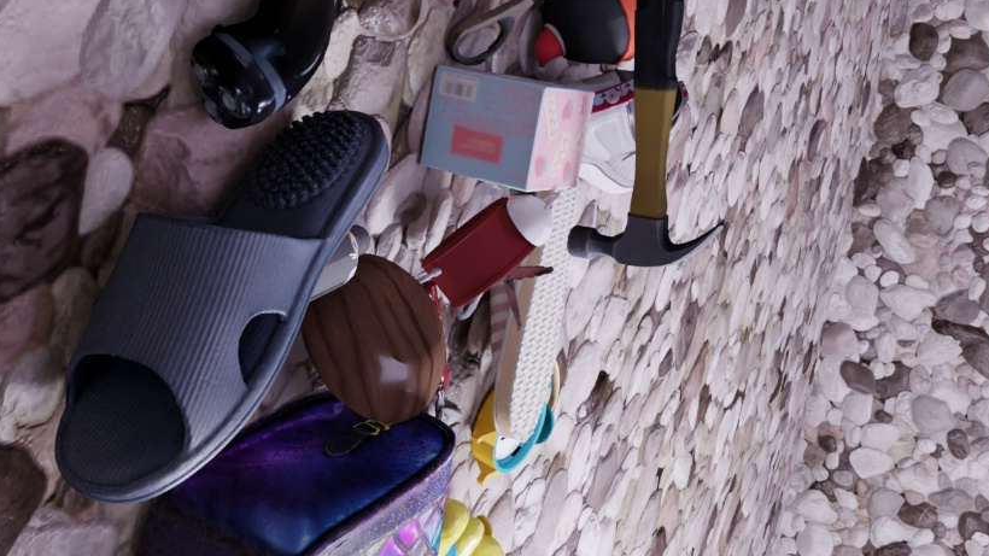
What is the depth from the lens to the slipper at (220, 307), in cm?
57.4
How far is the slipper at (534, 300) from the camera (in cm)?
98.9
